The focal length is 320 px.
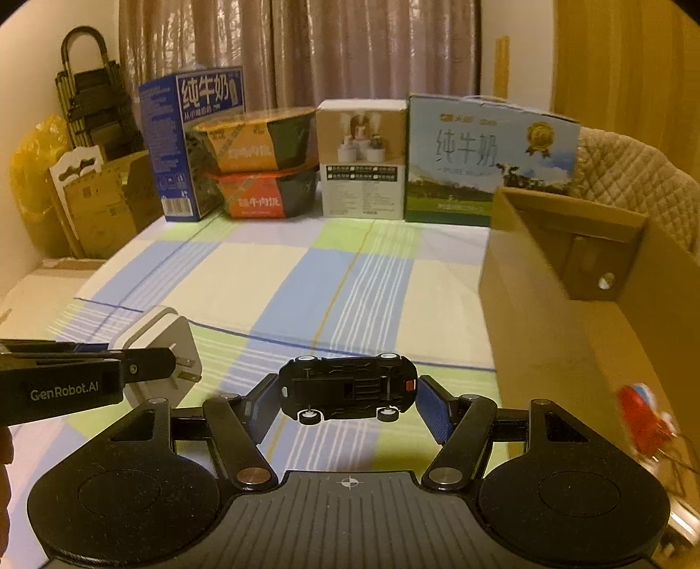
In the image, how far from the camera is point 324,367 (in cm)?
13.6

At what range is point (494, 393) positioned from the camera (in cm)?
25.7

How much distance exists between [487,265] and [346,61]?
132.1cm

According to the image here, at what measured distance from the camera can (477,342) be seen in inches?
11.99

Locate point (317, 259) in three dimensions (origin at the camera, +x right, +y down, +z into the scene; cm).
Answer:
(-3.9, -5.7, 43.0)

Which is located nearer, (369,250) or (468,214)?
(369,250)

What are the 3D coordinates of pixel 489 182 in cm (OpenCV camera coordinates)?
(21.6, -18.3, 44.2)

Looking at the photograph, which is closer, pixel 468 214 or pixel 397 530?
pixel 397 530

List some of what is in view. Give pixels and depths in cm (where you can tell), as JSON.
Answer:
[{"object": "green milk case", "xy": [486, 158], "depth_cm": 42.0}, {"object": "open cardboard box", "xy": [582, 306]}, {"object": "black toy car", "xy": [347, 387], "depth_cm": 13.6}, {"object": "blue milk carton", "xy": [192, 140]}, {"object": "white product box", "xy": [362, 158], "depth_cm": 45.7}]

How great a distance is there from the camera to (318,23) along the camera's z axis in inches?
40.12

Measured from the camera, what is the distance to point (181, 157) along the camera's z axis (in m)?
0.468

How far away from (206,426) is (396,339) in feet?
0.812

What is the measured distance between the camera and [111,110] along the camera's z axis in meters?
1.268

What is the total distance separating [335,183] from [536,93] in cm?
51.1

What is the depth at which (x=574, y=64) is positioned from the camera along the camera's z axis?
0.383m

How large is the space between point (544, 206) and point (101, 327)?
1.758 ft

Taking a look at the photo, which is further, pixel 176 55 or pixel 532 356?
pixel 176 55

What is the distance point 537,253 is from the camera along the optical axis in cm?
18.3
